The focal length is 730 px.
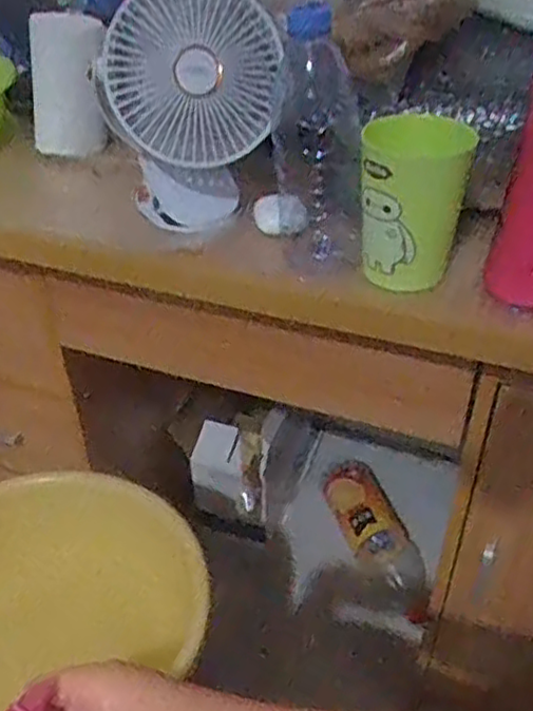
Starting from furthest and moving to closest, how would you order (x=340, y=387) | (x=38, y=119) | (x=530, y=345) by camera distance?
(x=38, y=119)
(x=340, y=387)
(x=530, y=345)

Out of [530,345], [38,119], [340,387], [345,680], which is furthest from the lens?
[345,680]

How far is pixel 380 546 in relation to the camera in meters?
1.264

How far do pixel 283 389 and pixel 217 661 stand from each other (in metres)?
0.720

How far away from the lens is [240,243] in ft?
2.116

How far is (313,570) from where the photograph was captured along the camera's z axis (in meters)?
1.259

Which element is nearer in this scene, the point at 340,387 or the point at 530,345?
the point at 530,345

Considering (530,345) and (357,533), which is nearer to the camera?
(530,345)

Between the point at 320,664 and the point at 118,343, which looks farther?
the point at 320,664

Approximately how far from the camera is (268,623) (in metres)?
1.236

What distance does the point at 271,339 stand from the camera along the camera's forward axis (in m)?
0.716

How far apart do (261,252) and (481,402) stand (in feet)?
0.784

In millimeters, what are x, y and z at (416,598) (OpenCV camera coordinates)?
(263, 426, 1264)

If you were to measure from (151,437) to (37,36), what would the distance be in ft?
2.182

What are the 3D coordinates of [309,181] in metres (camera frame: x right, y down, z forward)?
(0.035, -0.139, 0.599)

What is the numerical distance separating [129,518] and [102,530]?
0.036m

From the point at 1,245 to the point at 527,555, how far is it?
2.100 feet

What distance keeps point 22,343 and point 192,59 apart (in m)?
0.441

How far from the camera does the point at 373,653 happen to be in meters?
1.193

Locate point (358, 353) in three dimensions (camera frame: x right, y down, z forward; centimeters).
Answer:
(8.6, -0.1, 68.8)

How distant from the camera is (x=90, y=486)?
87.9cm

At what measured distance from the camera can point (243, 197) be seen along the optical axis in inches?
26.95

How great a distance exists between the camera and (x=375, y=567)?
126.8 cm
